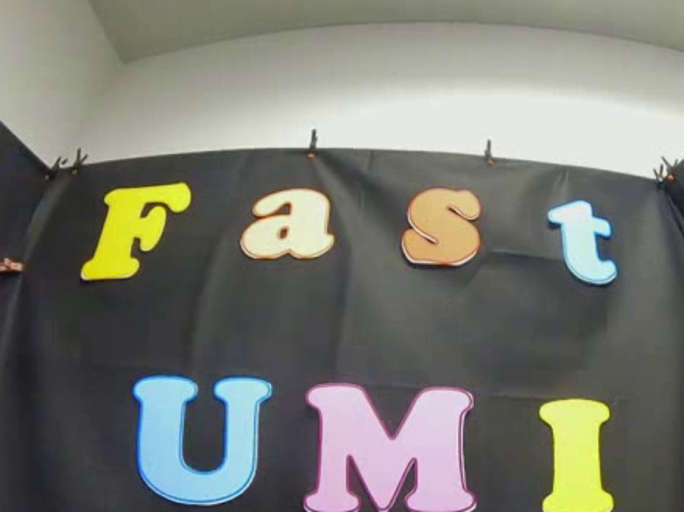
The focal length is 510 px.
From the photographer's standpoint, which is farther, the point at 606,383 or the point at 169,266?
the point at 169,266

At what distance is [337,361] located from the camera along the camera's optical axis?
3.602ft

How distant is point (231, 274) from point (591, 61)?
1.99 m

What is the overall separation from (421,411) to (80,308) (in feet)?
3.15

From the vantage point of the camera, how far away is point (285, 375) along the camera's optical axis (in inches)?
42.89

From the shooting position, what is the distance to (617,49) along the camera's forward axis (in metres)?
2.24

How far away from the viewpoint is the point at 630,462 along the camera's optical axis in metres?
0.85

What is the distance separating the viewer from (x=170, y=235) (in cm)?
137.5

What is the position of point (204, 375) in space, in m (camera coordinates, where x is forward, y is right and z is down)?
(1.110, -0.321, 0.288)

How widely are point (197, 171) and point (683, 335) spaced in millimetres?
1448

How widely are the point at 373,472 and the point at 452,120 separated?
135.1 centimetres

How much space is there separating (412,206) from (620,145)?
0.85 m

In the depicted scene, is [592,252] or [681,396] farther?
[592,252]

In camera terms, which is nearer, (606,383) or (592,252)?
(606,383)

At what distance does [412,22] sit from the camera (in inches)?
97.07

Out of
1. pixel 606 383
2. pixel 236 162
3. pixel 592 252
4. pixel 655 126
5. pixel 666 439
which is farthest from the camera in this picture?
pixel 655 126

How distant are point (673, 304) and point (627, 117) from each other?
1143 millimetres

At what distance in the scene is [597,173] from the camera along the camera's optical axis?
138.1 cm

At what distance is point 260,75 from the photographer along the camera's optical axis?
2202 millimetres

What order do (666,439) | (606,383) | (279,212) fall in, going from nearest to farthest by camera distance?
(666,439)
(606,383)
(279,212)

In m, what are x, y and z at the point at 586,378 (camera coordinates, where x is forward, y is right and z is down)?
(1.001, 0.537, 0.302)

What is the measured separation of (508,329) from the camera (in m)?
1.10

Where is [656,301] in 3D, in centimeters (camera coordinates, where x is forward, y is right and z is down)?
(107.8, 76.1, 9.7)
